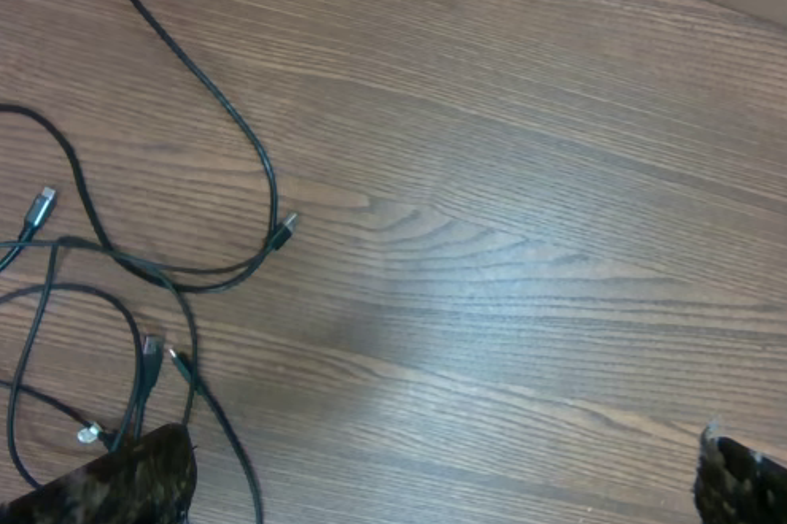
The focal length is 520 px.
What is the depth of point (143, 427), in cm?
37.6
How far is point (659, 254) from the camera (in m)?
0.44
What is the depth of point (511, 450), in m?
0.41
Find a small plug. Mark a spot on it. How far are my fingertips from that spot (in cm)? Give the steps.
Where the fingertips would meet: pixel (448, 458), depth ≈ 9.5 cm
Small plug: pixel (40, 211), depth ≈ 36.6 cm
Forward = object depth − fingertip depth = 36.6 − 9.5 = 27.1 cm
Right of the fingertips ≈ -29.5 cm
Down from the fingertips ≈ -7.9 cm
Distance = √(forward² + right² + down²) = √(27.1² + (-29.5)² + (-7.9)²) = 40.8 cm
